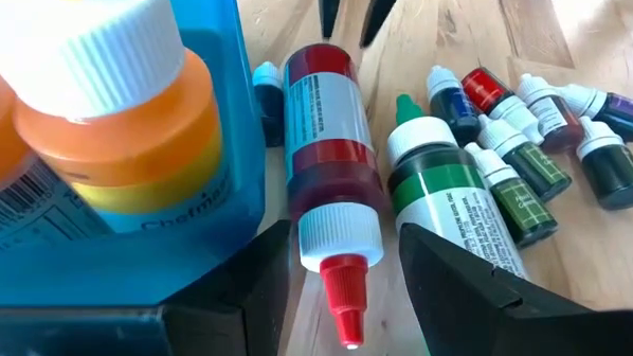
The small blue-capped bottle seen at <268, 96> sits 163 millimeters from the camera.
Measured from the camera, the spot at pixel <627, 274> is 146 millimeters away.
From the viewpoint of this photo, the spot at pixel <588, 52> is 238 millimeters away.
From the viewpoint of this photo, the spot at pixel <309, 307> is 129 millimeters away.
